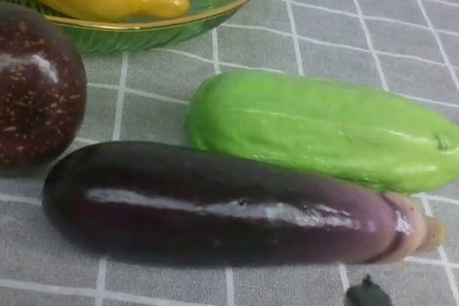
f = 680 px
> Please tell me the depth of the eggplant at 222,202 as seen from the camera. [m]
0.242 metres
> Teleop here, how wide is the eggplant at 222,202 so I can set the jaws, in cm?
4.0 centimetres
